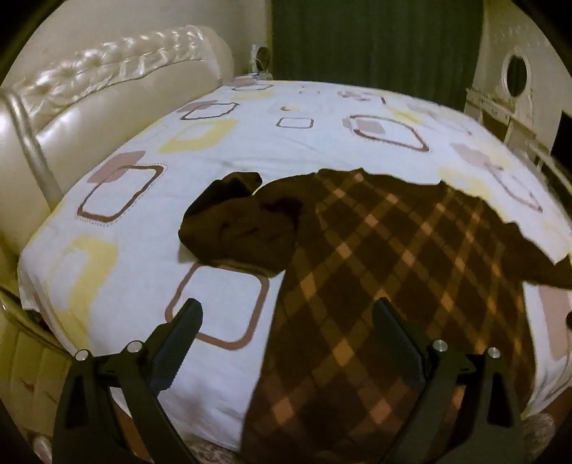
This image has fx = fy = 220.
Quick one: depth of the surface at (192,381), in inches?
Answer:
6.6 inches
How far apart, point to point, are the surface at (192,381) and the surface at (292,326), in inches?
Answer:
4.6 inches
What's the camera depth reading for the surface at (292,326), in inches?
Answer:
7.8 inches
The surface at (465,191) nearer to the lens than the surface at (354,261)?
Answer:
No
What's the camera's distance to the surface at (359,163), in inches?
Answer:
15.7 inches
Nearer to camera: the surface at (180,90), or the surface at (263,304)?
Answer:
The surface at (263,304)
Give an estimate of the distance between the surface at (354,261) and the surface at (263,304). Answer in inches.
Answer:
4.4 inches
